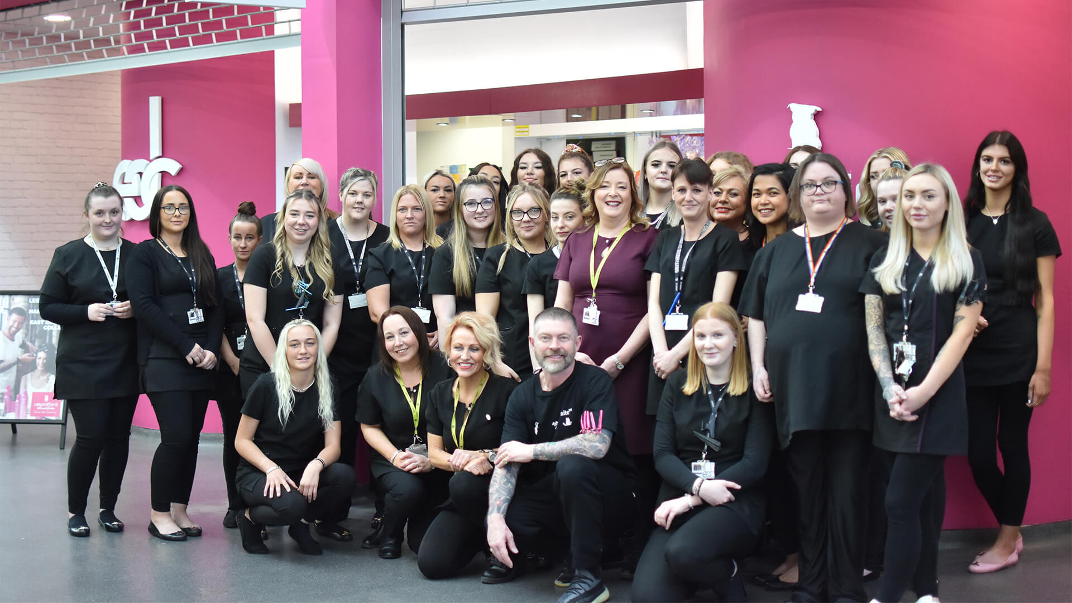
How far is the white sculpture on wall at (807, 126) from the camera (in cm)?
410.2
